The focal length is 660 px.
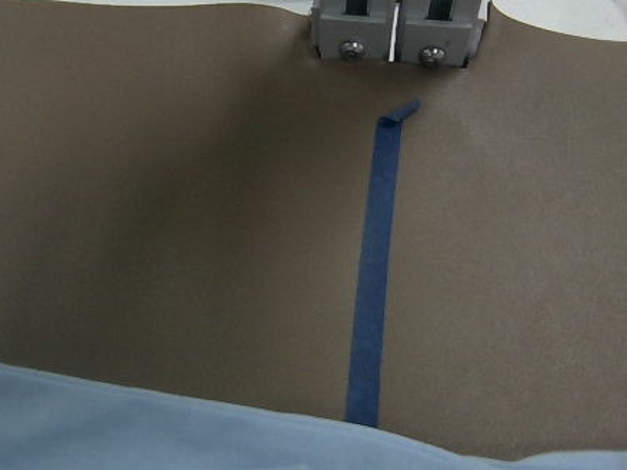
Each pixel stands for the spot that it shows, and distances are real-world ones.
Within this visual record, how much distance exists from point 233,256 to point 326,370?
0.174ft

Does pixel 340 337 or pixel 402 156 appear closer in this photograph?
pixel 340 337

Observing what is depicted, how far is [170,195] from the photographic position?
0.820ft

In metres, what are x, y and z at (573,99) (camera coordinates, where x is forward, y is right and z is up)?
(0.274, 0.107, 0.056)

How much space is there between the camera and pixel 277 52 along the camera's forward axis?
0.29m

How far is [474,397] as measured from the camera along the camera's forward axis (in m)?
0.21

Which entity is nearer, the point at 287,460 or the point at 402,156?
the point at 287,460

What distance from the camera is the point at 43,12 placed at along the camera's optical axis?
1.006 ft

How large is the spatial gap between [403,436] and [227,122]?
140 millimetres

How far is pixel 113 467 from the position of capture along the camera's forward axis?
7.75 inches

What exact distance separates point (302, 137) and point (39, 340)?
0.12 m

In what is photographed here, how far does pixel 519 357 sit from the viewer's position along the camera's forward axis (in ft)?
0.71

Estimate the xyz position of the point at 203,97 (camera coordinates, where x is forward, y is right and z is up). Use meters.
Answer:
(0.276, -0.047, 0.058)

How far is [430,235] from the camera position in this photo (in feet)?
0.79

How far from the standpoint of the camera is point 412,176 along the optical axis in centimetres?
25.3

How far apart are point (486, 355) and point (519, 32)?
149 millimetres

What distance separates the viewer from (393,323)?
0.727 ft

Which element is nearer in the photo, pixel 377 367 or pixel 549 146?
pixel 377 367

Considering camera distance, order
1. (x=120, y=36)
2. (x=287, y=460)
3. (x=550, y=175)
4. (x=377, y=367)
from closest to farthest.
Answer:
1. (x=287, y=460)
2. (x=377, y=367)
3. (x=550, y=175)
4. (x=120, y=36)

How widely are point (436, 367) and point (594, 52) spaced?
16.4cm

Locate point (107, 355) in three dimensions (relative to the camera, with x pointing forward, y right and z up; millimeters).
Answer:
(217, -68, -40)

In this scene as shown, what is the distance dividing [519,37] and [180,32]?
15.0 centimetres

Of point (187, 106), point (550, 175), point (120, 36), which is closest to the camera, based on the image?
point (550, 175)
